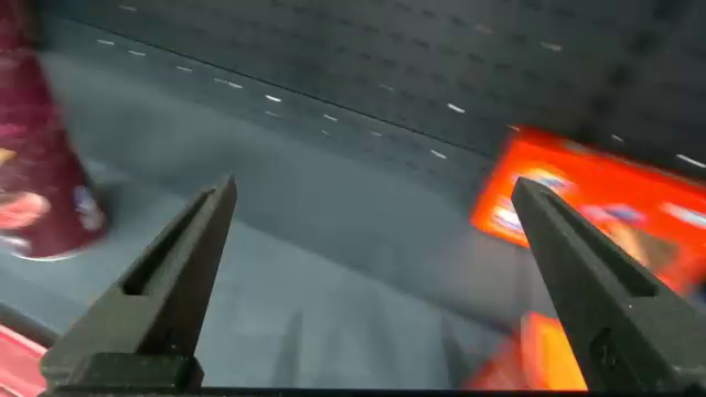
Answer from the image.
(1) Please report the distance between the lens and point (607, 320).
Solution: It's roughly 78mm from the lens.
(2) Please compute the straight-line distance between point (141, 76) and point (554, 25).
Solution: Around 502mm.
(3) Where along the depth axis is point (141, 76), counting from the camera?
Solution: The camera is 493mm from point (141, 76).
(4) How far does point (554, 25) lie from the point of view of this shot?
Solution: It's about 326mm away.
(5) If I'm looking through this camera, how far away is point (194, 49)?
Solution: About 451mm.
